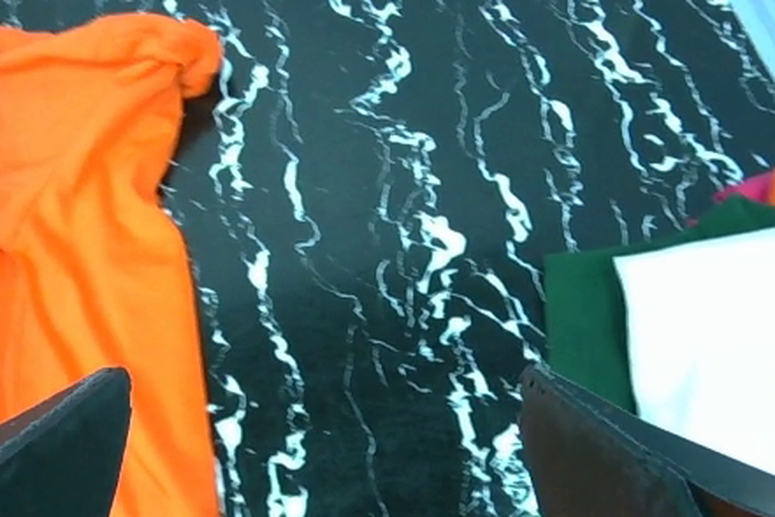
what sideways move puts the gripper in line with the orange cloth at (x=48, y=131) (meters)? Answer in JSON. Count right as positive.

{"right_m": -0.20}

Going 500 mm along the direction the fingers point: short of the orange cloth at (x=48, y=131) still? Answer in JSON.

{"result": false}

